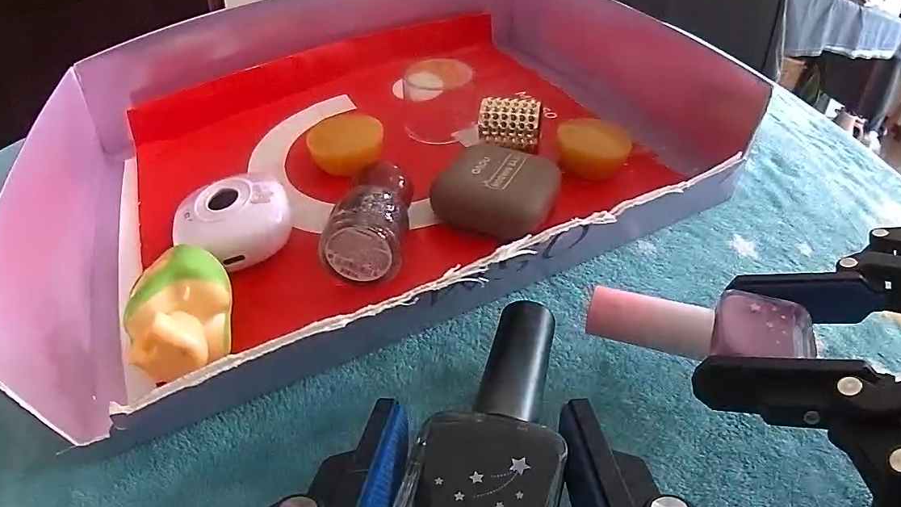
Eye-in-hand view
<question>Edge to edge, how wide is the brown compact at (500, 192)? Report lengths in cm.</question>
<answer>4.7 cm.</answer>
<question>depth of the pink box at (56, 269)
Report lengths in cm.</question>
<answer>14.1 cm.</answer>
<question>If I'm looking through this camera, how far away is the black nail polish bottle at (477, 502)? Report lengths in cm.</question>
<answer>9.3 cm.</answer>
